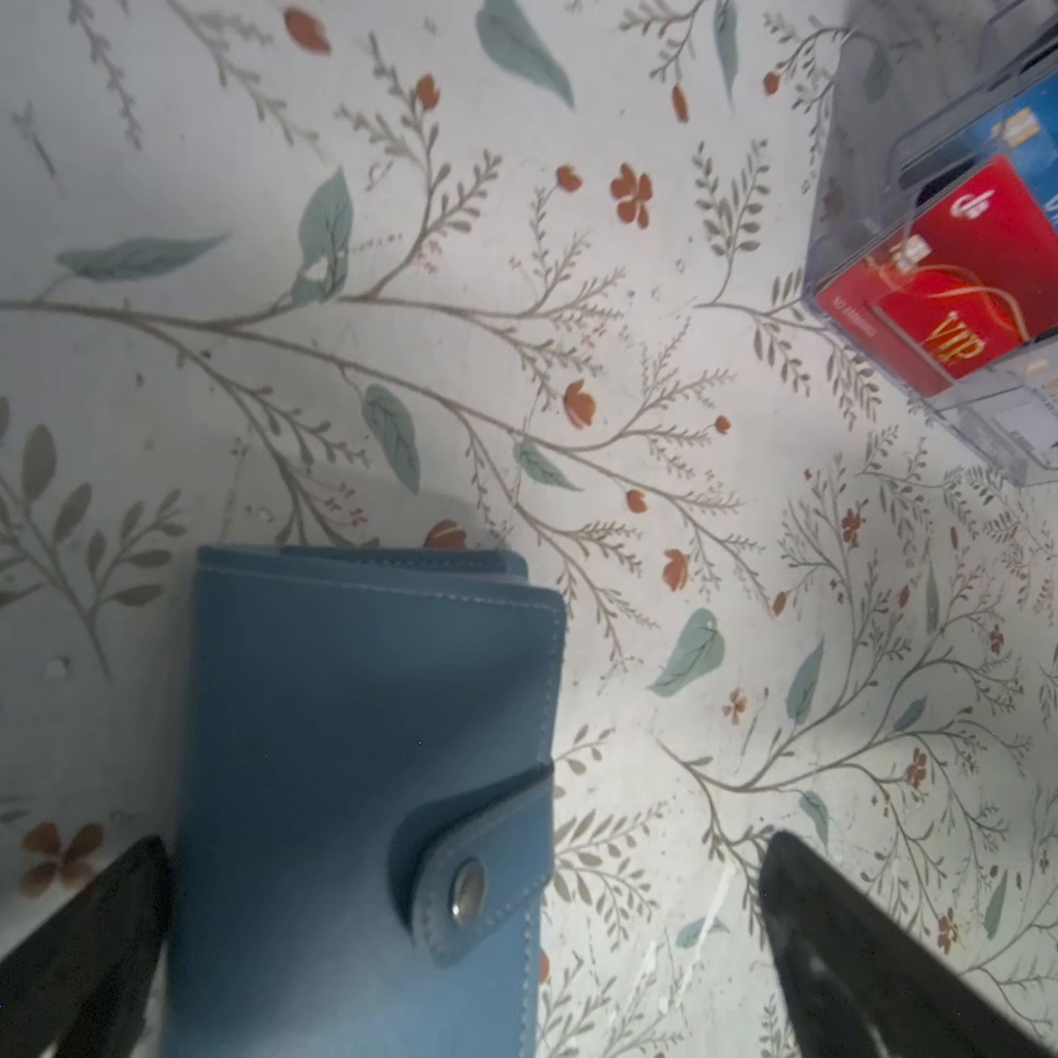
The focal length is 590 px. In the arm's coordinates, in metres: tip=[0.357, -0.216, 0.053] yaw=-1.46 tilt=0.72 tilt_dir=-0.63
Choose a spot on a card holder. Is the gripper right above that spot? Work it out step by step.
Card holder: at (349, 713)
Where the gripper would land: (428, 847)
Offset right in the picture ~ -0.014 m
Offset up in the picture ~ 0.023 m
Picture right, in the arm's axes = (cos(yaw), sin(yaw)) = (cos(-1.46), sin(-1.46)) = (0.111, -0.994)
Picture up, in the arm's axes = (-sin(yaw), cos(yaw)) = (0.994, 0.111)
Move = offset right * picture right + offset up * picture up = -0.014 * (0.111, -0.994) + 0.023 * (0.994, 0.111) = (0.021, 0.016) m
Target = tip + move = (0.357, -0.216) + (0.021, 0.016) = (0.378, -0.200) m
Length of the move = sqrt(0.021**2 + 0.016**2) = 0.026 m
Lined up (within 0.02 m)? 0.026 >= 0.02, so no
